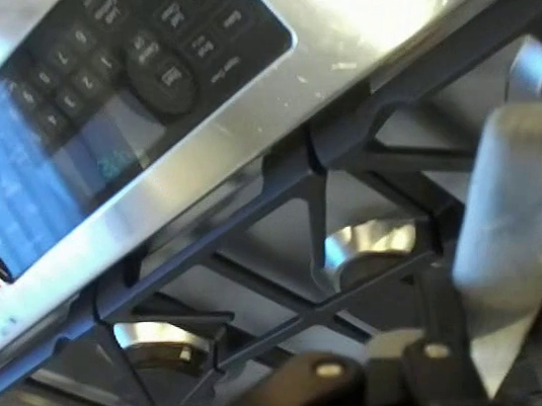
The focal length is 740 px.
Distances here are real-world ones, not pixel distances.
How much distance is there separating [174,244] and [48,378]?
219 mm

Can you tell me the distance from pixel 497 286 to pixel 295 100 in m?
0.221

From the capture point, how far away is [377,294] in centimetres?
44.7

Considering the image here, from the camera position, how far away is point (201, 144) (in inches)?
15.41

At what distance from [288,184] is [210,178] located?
4.5cm

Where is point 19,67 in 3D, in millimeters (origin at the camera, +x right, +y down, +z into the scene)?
(-132, -72, 417)

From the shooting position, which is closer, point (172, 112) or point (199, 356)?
point (172, 112)

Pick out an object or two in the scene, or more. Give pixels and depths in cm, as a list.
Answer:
- grates (345,128): 35.8 cm
- white handle (533,206): 13.3 cm

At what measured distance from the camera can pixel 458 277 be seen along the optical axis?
151 mm

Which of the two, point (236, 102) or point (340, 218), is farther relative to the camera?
point (340, 218)

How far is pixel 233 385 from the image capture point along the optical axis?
1.877ft

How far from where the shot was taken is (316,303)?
18.78 inches

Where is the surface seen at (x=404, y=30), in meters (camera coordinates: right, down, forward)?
(0.057, -0.073, 0.316)

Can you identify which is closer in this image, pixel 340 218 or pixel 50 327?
pixel 340 218

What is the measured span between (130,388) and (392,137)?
0.319 m

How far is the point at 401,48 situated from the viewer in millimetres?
322

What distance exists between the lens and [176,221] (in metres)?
0.436

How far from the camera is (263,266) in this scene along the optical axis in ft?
1.500
